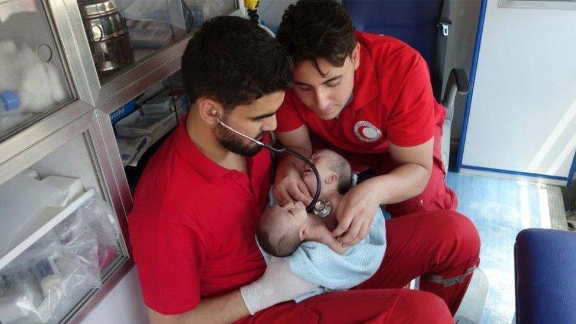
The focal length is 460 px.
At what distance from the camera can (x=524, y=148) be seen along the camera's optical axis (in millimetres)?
2434

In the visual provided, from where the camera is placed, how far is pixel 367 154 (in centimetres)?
172

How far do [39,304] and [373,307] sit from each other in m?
0.77

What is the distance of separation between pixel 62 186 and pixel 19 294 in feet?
0.81

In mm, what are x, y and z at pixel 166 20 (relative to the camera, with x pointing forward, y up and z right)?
(1475, 458, -394)

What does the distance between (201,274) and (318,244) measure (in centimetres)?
32

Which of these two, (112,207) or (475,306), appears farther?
(475,306)

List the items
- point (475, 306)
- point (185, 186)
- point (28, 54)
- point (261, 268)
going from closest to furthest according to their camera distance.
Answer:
point (28, 54)
point (185, 186)
point (261, 268)
point (475, 306)

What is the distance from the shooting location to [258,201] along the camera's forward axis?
131cm

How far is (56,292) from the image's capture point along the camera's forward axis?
1038mm

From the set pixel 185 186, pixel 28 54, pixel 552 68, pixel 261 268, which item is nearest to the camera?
pixel 28 54

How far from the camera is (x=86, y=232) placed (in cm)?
114

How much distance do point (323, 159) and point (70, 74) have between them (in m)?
0.80

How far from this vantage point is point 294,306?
47.3 inches

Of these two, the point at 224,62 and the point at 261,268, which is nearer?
the point at 224,62

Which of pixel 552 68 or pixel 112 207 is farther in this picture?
pixel 552 68

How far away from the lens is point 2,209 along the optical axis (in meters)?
0.98

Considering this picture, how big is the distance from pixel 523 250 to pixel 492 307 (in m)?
0.78

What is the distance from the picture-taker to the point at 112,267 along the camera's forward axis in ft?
3.87

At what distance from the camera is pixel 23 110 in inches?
35.2

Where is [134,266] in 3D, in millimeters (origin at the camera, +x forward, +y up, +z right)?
(1233, -283, -414)

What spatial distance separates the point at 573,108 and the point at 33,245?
237 centimetres

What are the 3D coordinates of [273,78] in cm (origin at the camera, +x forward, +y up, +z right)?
(103, 19, -3)
